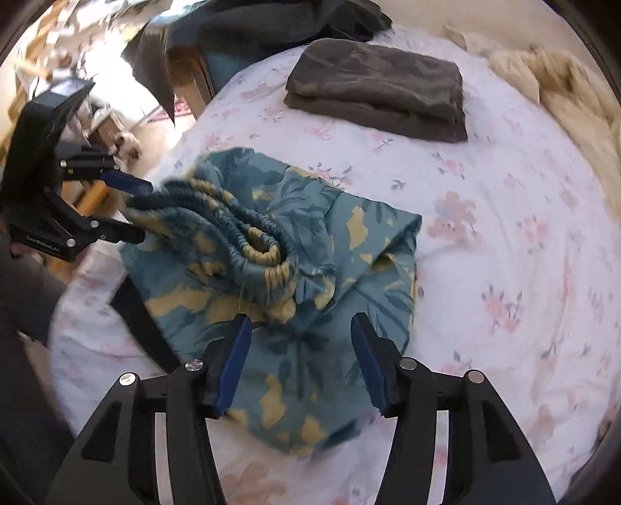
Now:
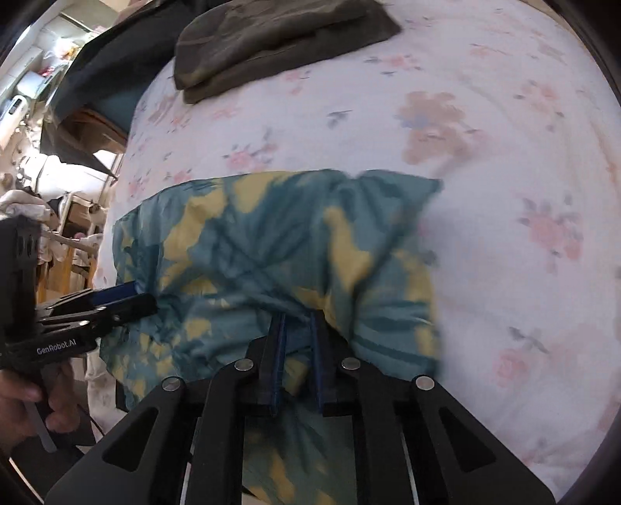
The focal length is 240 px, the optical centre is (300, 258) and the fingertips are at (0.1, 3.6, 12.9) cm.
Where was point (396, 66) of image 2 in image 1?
[449, 167]
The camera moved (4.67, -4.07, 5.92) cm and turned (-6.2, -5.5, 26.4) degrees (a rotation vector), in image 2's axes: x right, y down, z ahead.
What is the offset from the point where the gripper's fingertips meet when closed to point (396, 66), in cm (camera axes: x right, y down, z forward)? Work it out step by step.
Same point in image 1: (449, 167)
Lens distortion: large, but it has little effect on this depth
Without the rotation = (449, 167) rotated by (6.2, 5.5, -26.4) degrees = (422, 59)
Disparity in x = 422 - 396 = 26 px
Pixels from centre = 422 - 300 = 122 px
Depth = (focal length × move right - pixels from centre × move ahead) / disparity = (240 × 4.67 - 122 × 5.92) / 26 = (1120.8 - 722.24) / 26 = 398.56 / 26 = 15.3 cm
Right of the camera ≈ 8.8 cm
Down from the camera ≈ -17.6 cm
Offset = (right, down, depth) - fingertips = (8.8, -17.6, 15.3) - (0.1, 3.6, 12.9) = (8.7, -21.2, 2.4) cm
Between the fingers? no
